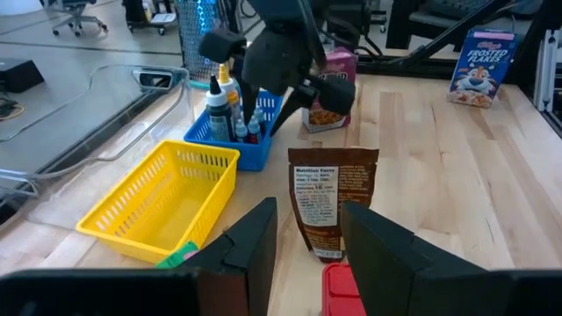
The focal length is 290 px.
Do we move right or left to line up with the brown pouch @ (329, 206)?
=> right
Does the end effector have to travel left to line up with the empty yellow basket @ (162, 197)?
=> yes
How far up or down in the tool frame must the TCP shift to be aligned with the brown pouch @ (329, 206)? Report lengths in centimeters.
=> down 7.8 centimeters
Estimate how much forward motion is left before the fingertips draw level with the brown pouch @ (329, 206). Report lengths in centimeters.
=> 14.2 centimeters
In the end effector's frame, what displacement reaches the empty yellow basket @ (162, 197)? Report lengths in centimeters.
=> left 16.6 centimeters, then down 11.4 centimeters, then forward 22.9 centimeters
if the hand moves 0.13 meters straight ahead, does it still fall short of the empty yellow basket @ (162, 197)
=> yes
